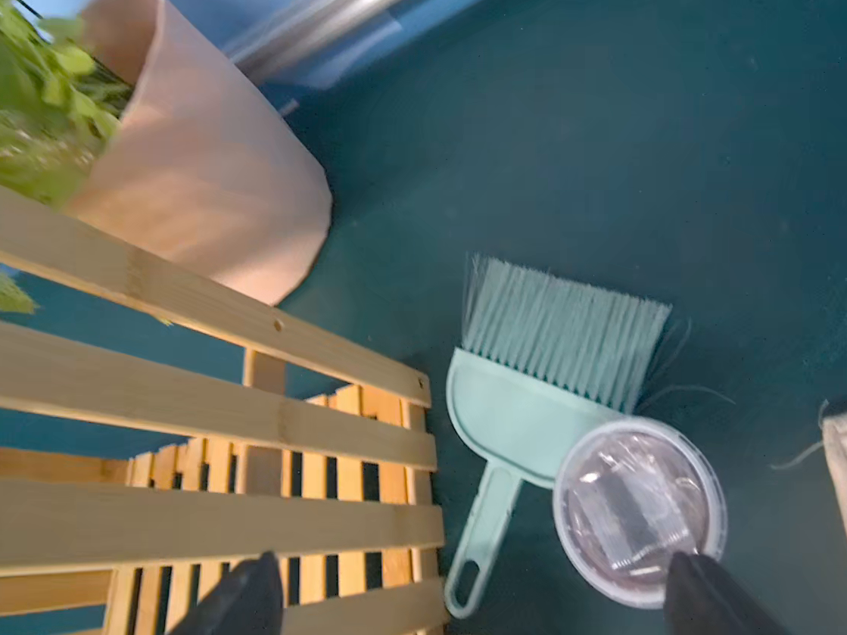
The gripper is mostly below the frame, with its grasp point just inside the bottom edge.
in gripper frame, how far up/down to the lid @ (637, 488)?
down by 7.6 cm
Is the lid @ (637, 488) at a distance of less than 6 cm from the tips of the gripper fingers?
no
